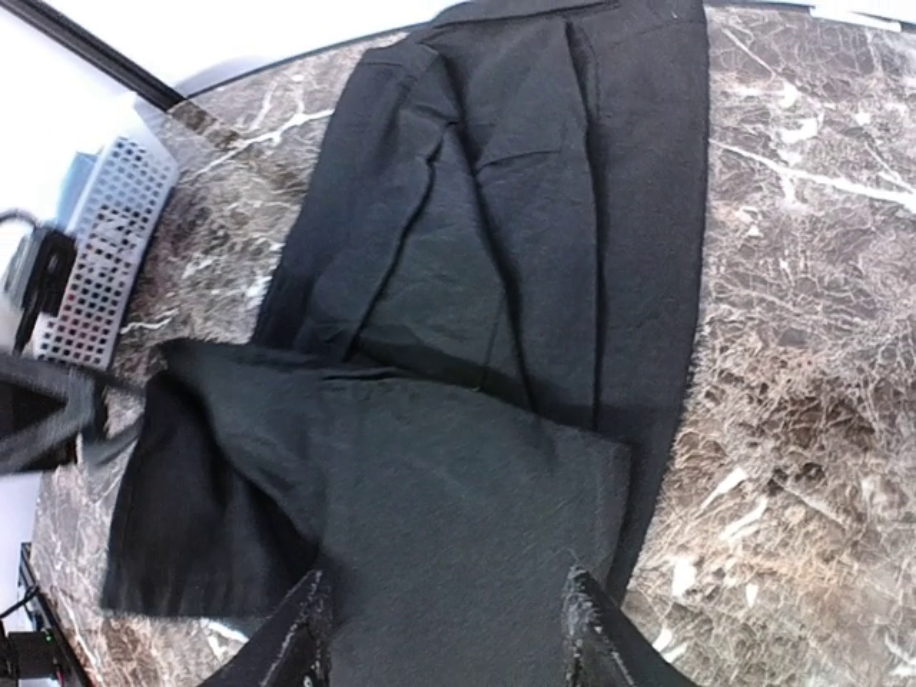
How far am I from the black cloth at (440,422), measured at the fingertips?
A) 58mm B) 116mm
B
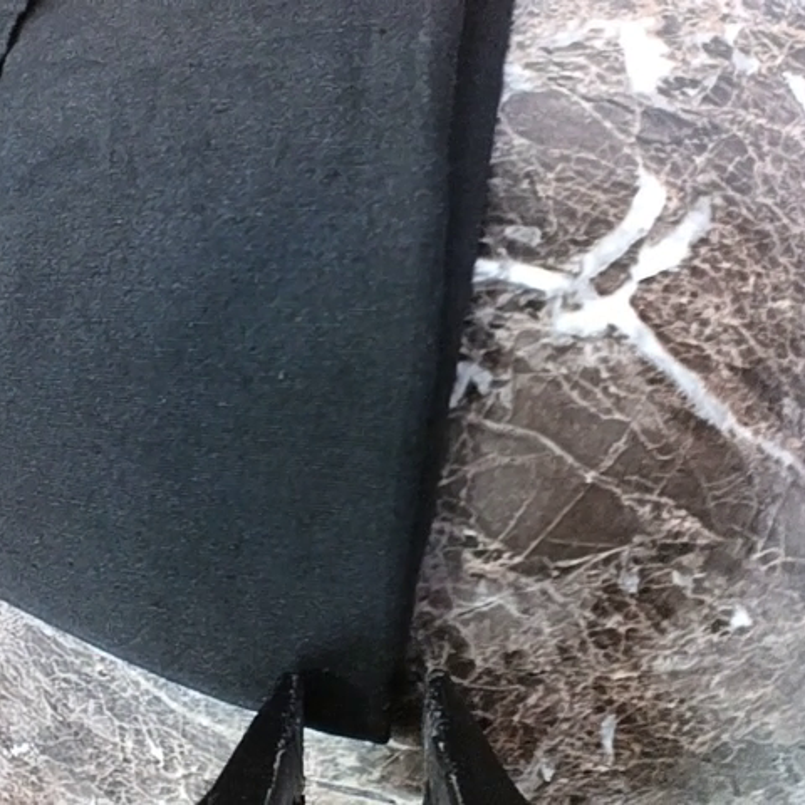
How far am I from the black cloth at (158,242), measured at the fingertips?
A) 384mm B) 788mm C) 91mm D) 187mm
C
